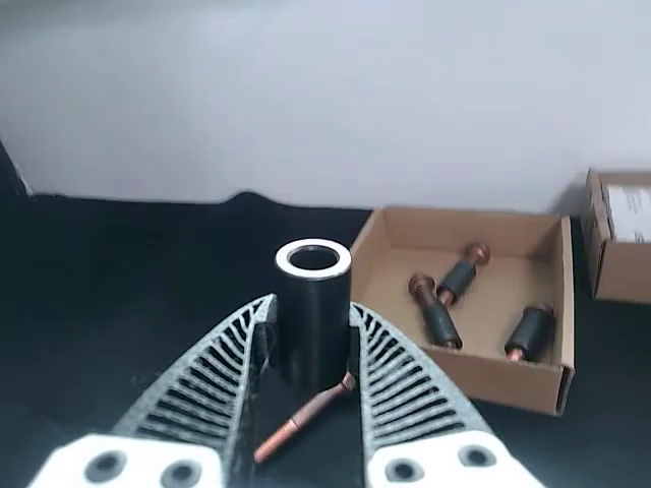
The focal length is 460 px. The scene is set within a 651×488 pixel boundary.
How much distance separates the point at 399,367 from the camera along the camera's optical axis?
0.103 m

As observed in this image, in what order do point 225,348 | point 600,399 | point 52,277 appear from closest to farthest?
point 225,348
point 600,399
point 52,277

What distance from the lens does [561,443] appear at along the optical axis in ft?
0.811

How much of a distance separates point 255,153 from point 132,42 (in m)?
0.174

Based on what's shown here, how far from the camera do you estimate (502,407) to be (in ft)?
0.885

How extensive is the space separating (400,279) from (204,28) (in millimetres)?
311

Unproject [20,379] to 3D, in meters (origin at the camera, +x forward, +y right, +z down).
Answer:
(0.355, -0.231, 0.109)

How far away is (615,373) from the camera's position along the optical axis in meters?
0.276

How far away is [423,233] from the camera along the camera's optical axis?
40.2 centimetres

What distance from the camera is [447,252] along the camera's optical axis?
40.0 centimetres

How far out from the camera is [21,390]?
0.344m

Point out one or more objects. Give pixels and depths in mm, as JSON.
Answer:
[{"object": "black sleeve", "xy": [311, 330], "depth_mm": 119}]

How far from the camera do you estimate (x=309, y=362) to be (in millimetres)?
122

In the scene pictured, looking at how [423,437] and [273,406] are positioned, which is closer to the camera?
[423,437]

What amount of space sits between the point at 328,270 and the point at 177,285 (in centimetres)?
34.0

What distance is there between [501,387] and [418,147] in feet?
0.809

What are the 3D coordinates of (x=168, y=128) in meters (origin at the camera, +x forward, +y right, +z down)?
(0.538, -0.178, -0.126)
